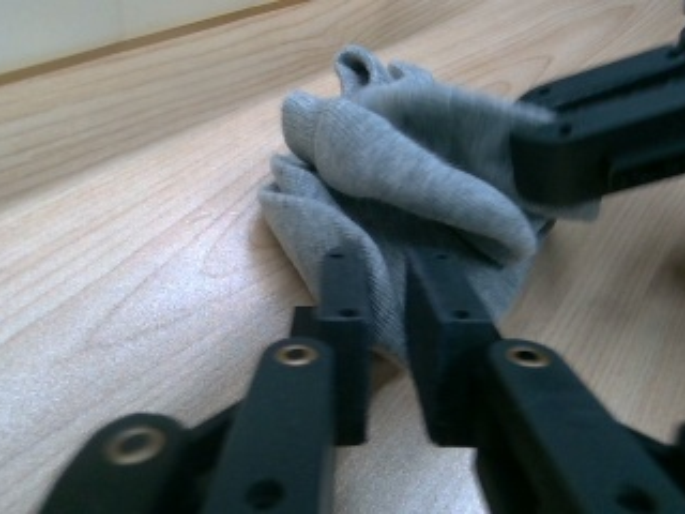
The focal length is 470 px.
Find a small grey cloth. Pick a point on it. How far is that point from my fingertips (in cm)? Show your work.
Where the fingertips would meet: pixel (378, 288), depth ≈ 11.4 cm
Small grey cloth: pixel (392, 183), depth ≈ 9.4 cm
Ahead = object depth - fingertip depth = 9.4 - 11.4 = -2.0 cm
Right of the fingertips ≈ 0.1 cm
Down from the fingertips ≈ -2.2 cm
Straight-line distance = sqrt(ahead^2 + right^2 + down^2) = sqrt((-2.0)^2 + 0.1^2 + (-2.2)^2) = 3.0 cm
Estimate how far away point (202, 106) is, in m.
0.152
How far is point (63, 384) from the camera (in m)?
0.095
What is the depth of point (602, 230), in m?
0.171
